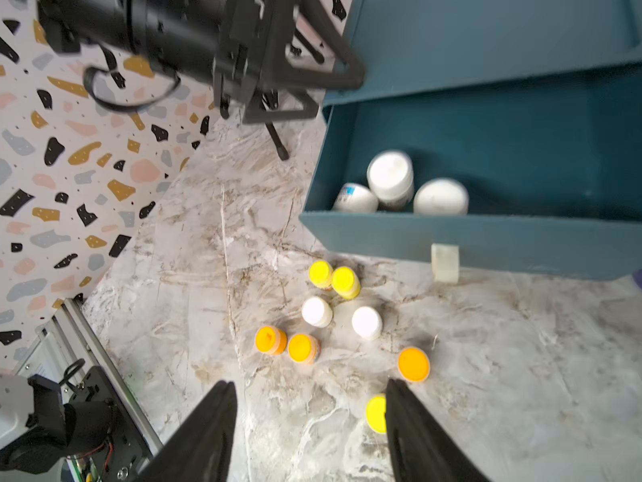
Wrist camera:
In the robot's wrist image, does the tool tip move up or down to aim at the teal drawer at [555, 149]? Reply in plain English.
In the picture, up.
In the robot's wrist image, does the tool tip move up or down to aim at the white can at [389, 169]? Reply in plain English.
In the picture, up.
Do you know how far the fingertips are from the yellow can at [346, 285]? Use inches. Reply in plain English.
About 10.0 inches from the yellow can at [346, 285].
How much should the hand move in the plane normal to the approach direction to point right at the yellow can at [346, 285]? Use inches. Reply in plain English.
It's 1.7 inches to the right and 4.5 inches down.
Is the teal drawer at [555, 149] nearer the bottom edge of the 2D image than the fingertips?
No.
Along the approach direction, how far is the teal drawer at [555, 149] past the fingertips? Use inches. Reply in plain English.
5.6 inches from the fingertips.
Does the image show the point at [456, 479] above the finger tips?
No.
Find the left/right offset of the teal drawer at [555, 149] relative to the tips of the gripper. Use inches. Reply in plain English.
Something like 7.0 inches to the right.
